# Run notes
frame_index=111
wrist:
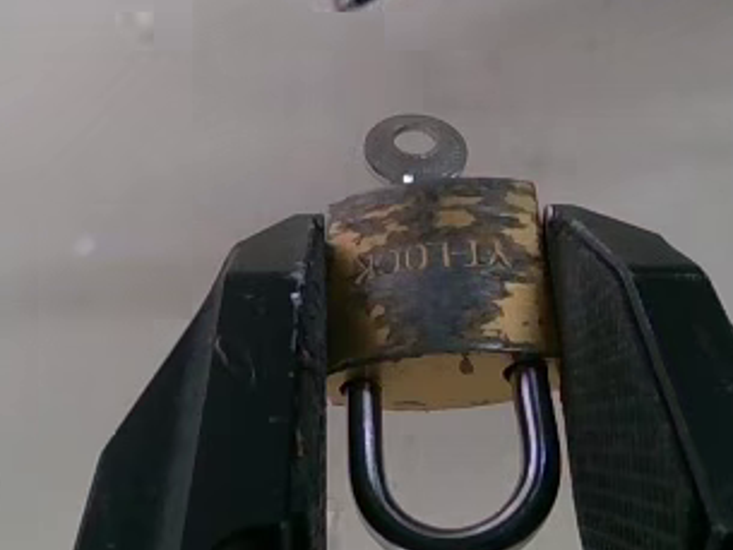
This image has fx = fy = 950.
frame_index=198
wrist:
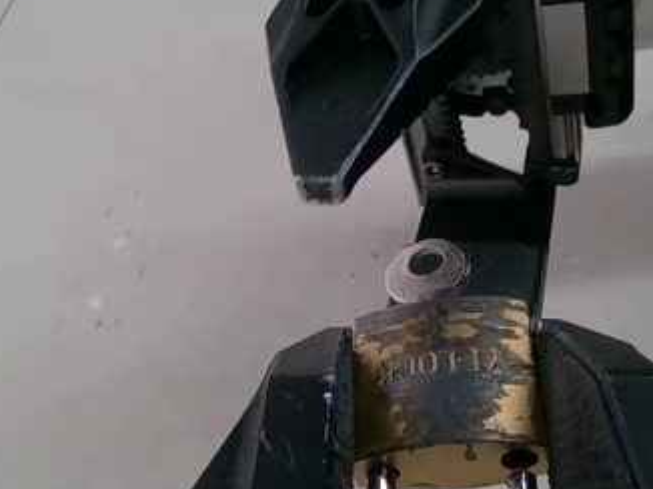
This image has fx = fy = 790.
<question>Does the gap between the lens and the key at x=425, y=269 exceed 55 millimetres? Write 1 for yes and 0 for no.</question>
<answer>1</answer>
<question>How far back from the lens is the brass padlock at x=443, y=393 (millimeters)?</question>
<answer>92 millimetres or so.</answer>
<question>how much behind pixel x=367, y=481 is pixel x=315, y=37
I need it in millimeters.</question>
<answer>Something like 22 millimetres.</answer>
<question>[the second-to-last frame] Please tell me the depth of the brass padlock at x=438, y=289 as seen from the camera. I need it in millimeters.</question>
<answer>The camera is 93 millimetres from the brass padlock at x=438, y=289.</answer>
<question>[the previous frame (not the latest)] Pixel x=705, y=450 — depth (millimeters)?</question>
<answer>64 millimetres.</answer>
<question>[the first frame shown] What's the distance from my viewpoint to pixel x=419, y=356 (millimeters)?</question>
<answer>90 millimetres.</answer>
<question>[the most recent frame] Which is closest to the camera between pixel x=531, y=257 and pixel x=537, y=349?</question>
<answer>Going with pixel x=537, y=349.</answer>
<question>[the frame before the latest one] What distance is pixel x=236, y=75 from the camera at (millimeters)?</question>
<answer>276 millimetres, roughly.</answer>
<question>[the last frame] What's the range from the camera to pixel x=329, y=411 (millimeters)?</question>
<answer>About 76 millimetres from the camera.</answer>
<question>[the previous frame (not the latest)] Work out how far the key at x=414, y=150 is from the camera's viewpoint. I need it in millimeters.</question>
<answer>Somewhere near 118 millimetres.</answer>
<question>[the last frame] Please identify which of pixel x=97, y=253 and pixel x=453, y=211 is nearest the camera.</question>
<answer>Should be pixel x=453, y=211.</answer>
